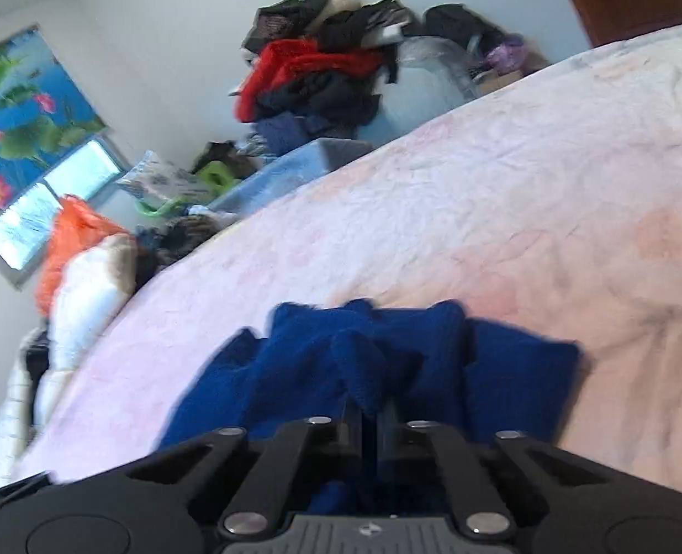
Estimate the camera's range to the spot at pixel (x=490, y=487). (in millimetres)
It's roughly 63 mm from the lens.
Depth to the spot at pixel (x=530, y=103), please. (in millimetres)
359 mm or so.
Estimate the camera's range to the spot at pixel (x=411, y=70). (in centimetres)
It's 153.3 cm away.
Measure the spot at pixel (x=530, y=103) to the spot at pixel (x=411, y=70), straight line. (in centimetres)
Best guess: 135.7 cm.
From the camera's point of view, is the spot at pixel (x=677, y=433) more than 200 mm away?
No
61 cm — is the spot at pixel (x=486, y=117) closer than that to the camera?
Yes
